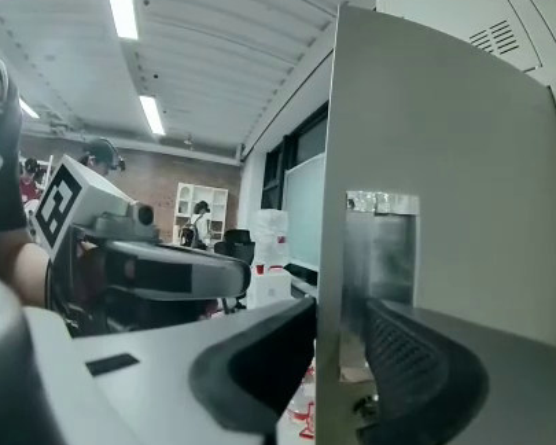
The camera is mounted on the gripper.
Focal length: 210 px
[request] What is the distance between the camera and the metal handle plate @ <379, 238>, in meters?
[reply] roughly 0.100 m
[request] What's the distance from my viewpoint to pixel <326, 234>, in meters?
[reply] roughly 0.107 m
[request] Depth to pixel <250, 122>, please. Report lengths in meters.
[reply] roughly 3.432 m
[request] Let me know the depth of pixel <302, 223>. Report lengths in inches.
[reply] roughly 96.9 in
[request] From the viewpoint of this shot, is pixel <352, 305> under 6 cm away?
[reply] nope
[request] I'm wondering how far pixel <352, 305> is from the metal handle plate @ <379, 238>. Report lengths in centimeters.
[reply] roughly 3.9 cm
